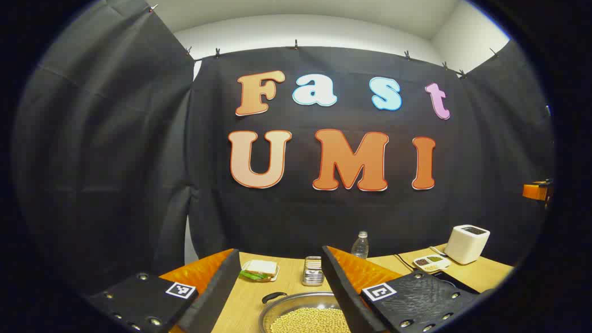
distance from camera to the surface at x=235, y=78? approx. 965 millimeters
How far is the surface at x=309, y=116 located from the surface at x=142, y=155? approx. 845 millimeters
How far back from the lens is the surface at x=230, y=59? approx. 981 millimeters
Of the surface at x=142, y=155 and the surface at x=309, y=116, which is a longer way from the camera? the surface at x=309, y=116
Depth of the surface at x=390, y=54 from the viewer? approx. 893 millimeters
What's the z-distance of the surface at x=219, y=63 from the camera? approx. 984 millimeters
